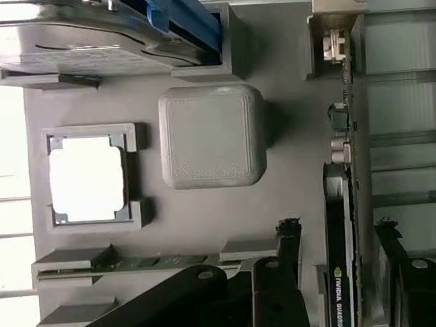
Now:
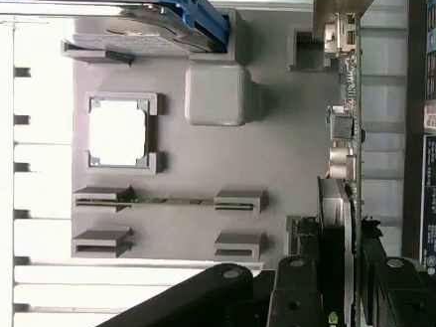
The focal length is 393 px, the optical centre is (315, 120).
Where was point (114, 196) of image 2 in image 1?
[89, 263]
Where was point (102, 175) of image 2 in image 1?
[73, 235]
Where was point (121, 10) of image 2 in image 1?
[41, 9]
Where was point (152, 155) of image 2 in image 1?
[135, 204]
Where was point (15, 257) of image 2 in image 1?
out of view
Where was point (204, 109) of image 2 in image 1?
[198, 164]
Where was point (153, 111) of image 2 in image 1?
[131, 147]
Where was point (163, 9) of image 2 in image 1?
[111, 3]
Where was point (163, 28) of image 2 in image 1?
[122, 36]
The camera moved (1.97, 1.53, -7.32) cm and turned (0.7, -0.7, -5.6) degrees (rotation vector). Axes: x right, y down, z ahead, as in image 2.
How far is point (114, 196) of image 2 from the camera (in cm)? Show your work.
In image 1: (89, 263)
Lens distortion: small
Without the rotation = (89, 263) rotated by (-0.7, 0.7, 5.6) degrees = (81, 245)
Disparity in y = 245 - 196 = 49 px
Pixels from centre = 245 - 120 = 125 px
Depth = (focal length × move down - pixels from centre × move ahead) / disparity = (393 × 1.53 - 125 × (-7.32)) / 49 = (601.29 - (-915)) / 49 = 1516.29 / 49 = 30.9 cm
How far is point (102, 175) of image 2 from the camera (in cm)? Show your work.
In image 1: (73, 235)
Lens distortion: small
Without the rotation = (73, 235) rotated by (-0.7, 0.7, 5.6) degrees = (69, 215)
Disparity in y = 215 - 175 = 40 px
Pixels from centre = 215 - 120 = 95 px
Depth = (focal length × move down - pixels from centre × move ahead) / disparity = (393 × 1.53 - 95 × (-7.32)) / 40 = (601.29 - (-695.4)) / 40 = 1296.69 / 40 = 32.4 cm
